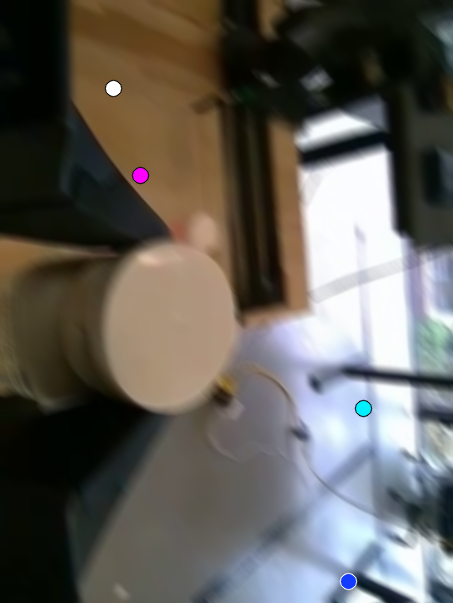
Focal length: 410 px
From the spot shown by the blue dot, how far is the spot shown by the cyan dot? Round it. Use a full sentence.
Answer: The distance separating the spot shown by the blue dot and the spot shown by the cyan dot is roughly 44 inches.
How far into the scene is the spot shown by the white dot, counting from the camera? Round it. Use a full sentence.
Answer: Judging by eye, the spot shown by the white dot is 19 inches from the camera.
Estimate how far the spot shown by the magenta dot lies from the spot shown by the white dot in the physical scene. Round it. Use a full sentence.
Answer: The distance from the spot shown by the white dot to the spot shown by the magenta dot is 4 inches.
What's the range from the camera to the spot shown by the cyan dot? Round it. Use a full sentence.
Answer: Seen from the camera, the spot shown by the cyan dot lies at a depth of 115 inches.
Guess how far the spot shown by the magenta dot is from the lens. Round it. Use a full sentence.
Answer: The z-distance from the camera to the spot shown by the magenta dot is 20 inches.
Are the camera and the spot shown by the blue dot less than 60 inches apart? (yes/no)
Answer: no
